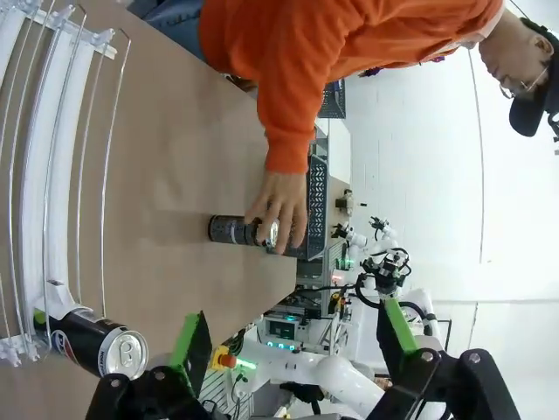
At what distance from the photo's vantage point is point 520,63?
1.598 ft

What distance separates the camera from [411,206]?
4096 millimetres

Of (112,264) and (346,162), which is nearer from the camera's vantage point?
(112,264)

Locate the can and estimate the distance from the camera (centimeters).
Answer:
[234,229], 60.4 centimeters

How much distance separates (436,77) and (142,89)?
14.865ft

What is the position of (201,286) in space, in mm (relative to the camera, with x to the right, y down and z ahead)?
(-168, 119, 604)

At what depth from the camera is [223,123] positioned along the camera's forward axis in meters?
0.643

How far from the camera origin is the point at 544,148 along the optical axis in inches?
129.00

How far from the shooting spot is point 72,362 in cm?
31.1

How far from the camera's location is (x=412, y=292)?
1091 millimetres

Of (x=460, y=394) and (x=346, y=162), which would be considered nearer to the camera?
(x=460, y=394)

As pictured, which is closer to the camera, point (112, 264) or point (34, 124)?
point (34, 124)

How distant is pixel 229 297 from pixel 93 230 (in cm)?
41.1

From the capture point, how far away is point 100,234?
36.3 cm

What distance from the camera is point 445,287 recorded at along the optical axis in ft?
13.167

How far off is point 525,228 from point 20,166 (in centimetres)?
488.2

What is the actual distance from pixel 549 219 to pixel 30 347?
507.4cm

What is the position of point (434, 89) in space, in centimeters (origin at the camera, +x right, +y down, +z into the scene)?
(208.5, -191.3, 381.9)
